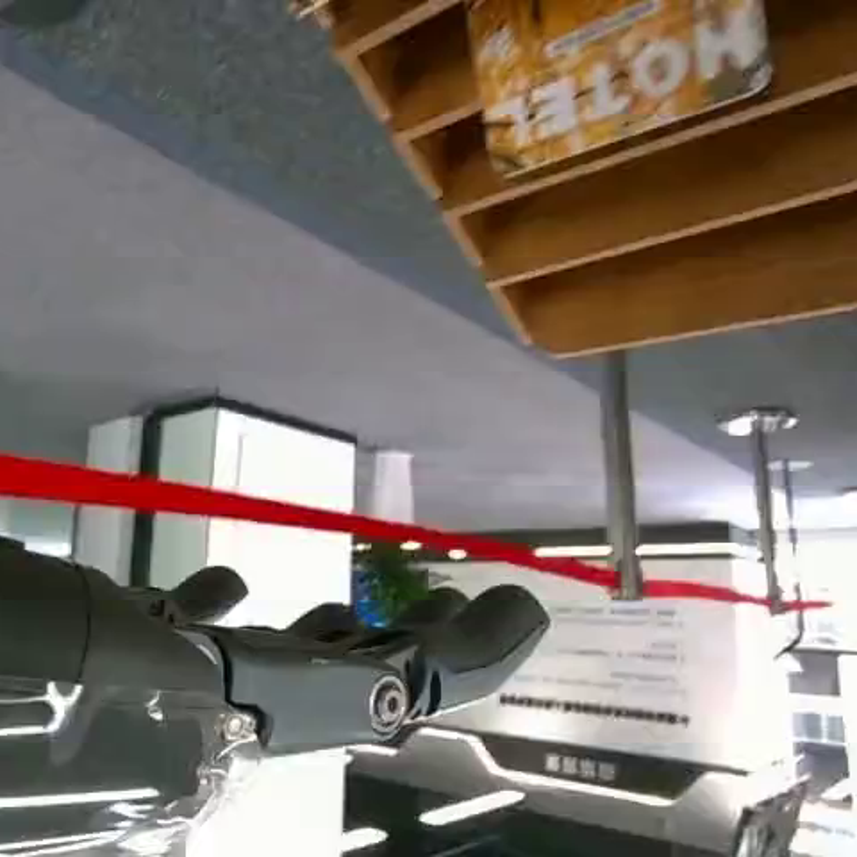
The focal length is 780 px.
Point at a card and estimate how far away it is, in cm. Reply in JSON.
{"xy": [609, 65], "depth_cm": 14.9}
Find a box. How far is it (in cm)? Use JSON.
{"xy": [702, 177], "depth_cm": 17.7}
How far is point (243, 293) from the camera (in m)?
2.288
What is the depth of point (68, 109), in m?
1.498
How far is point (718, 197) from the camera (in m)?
0.174
